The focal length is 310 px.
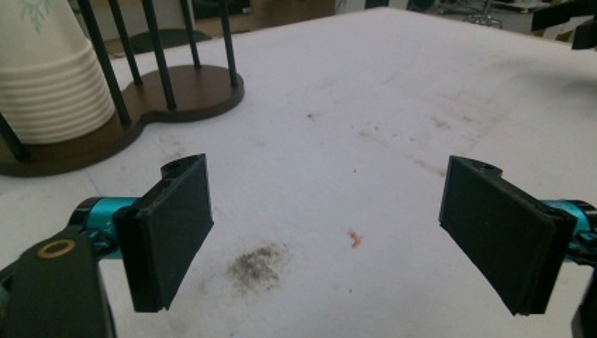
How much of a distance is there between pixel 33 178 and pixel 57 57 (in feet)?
0.257

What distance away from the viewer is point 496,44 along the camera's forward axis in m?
0.492

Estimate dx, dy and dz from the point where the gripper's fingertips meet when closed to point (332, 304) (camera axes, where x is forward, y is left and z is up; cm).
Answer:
(2.3, -0.6, -5.4)

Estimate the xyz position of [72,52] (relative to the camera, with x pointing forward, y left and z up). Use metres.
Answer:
(0.192, 0.144, 0.074)

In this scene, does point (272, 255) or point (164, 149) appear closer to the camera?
point (272, 255)

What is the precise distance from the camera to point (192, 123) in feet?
0.838

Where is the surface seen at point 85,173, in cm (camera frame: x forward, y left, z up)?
(20.0, 14.1, -0.3)

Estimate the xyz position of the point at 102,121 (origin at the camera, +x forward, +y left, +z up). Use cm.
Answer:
(22.5, 14.6, 3.5)

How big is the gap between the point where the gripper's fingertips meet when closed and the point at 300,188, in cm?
8.5

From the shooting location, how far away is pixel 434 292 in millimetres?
144

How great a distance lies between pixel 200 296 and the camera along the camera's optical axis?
13.7 cm

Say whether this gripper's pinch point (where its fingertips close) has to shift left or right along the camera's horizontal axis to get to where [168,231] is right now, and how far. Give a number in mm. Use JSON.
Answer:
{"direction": "left", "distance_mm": 41}

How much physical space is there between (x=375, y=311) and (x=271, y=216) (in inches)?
2.96

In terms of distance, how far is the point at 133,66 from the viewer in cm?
27.7

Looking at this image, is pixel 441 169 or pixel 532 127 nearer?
pixel 441 169

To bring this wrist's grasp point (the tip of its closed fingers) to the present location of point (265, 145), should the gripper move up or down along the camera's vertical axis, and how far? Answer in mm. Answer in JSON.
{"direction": "up", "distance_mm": 25}

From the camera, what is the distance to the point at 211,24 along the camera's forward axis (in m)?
2.499

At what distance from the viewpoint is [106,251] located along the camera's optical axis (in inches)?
2.86

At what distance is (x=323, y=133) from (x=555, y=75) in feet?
1.147

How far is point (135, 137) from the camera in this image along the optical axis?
0.233 metres

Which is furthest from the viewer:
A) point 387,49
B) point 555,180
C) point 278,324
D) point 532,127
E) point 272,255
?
point 387,49

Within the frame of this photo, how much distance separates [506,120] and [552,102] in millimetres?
90

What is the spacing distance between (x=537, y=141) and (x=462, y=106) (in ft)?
0.236

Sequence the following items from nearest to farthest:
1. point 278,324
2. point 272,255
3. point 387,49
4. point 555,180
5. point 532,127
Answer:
point 278,324 → point 272,255 → point 555,180 → point 532,127 → point 387,49

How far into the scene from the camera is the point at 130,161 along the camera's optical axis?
0.697 ft

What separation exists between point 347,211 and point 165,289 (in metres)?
0.127

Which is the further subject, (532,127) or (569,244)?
(532,127)
